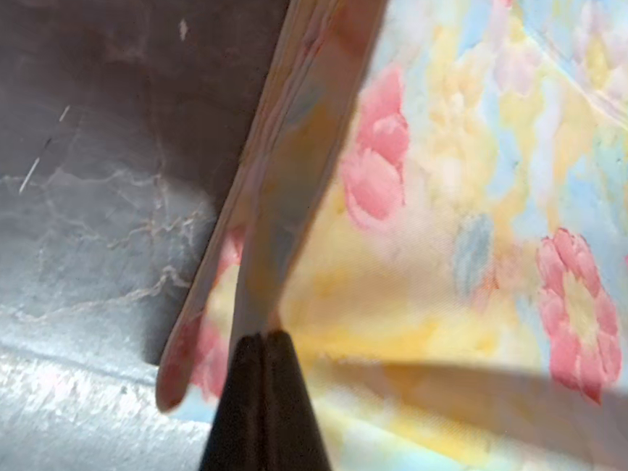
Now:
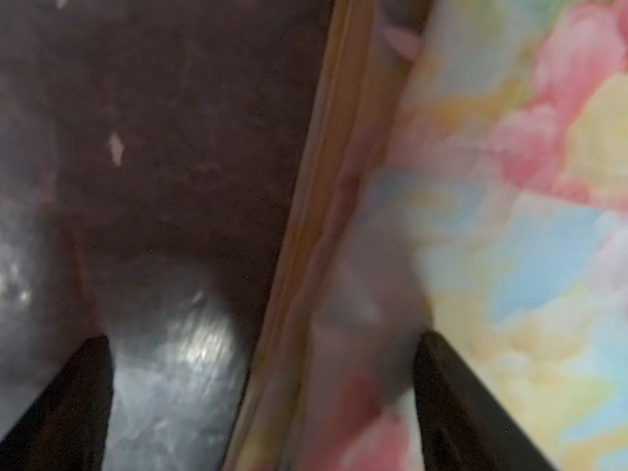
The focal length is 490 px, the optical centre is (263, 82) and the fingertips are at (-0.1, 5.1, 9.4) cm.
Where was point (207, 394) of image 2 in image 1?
[213, 204]
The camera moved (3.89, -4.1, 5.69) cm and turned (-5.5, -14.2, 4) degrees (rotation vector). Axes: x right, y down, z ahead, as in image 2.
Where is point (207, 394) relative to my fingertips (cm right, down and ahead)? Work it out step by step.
Same point in image 1: (213, 204)
Lens distortion: small
With the camera's turn undone = (213, 204) rotated by (5.5, 14.2, -4) degrees = (342, 154)
Parallax in y = 154 - 394 = -240 px
Pixels from centre = 154 - 82 = 72 px
Depth = (focal length · move down - pixels from centre · move ahead) / parallax = (490 · (-4.1) - 72 · 5.69) / (-240) = (-2009 - 409.68) / (-240) = -2418.68 / (-240) = 10.1 cm
Right of the camera ≈ -1.1 cm
Down from the camera ≈ 6.0 cm
Offset = (right, down, depth) - fingertips = (-1.1, 6.0, 10.1) - (-0.1, 5.1, 9.4) = (-1.0, 0.9, 0.7) cm
Would the fingertips close on that exact spot? maybe
